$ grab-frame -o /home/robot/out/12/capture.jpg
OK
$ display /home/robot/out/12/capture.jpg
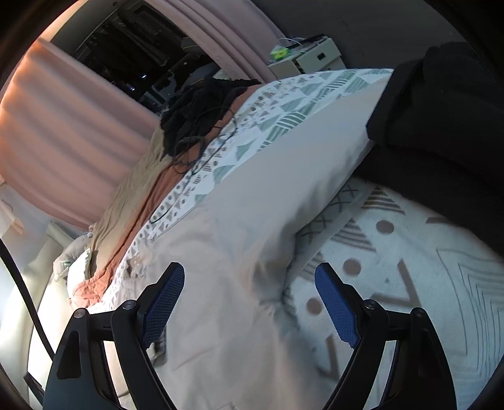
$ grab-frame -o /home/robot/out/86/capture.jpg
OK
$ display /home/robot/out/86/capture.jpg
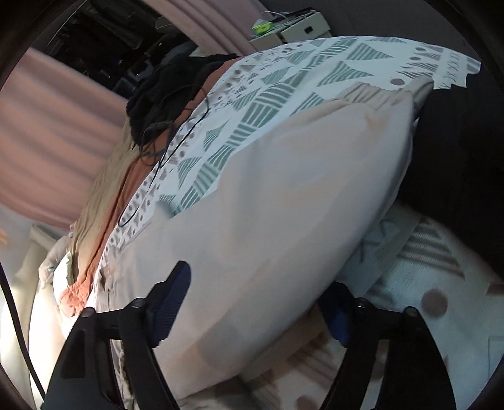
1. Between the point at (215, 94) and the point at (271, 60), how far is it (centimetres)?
16.9
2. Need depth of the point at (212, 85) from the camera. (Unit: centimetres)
50.3
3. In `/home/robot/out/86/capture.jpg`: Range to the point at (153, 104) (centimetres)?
56.5
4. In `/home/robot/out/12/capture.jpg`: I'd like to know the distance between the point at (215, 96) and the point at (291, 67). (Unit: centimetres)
63.3
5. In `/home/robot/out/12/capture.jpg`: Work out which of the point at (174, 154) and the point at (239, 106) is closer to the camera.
point at (239, 106)
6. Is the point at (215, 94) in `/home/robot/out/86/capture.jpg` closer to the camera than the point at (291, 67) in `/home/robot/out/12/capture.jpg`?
Yes
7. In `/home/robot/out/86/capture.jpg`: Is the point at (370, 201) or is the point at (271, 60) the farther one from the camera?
point at (271, 60)
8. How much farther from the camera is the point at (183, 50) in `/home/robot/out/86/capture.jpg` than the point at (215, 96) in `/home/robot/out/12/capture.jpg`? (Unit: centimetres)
31.9
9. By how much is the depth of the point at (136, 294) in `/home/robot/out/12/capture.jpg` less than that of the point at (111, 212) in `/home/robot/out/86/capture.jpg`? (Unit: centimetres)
25.0
